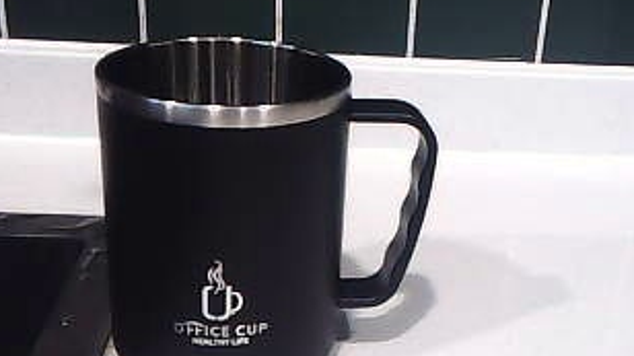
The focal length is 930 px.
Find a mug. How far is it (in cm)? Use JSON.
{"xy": [221, 128], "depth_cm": 28.3}
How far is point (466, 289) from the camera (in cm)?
41.7
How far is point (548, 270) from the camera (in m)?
0.436
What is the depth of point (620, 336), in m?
0.387
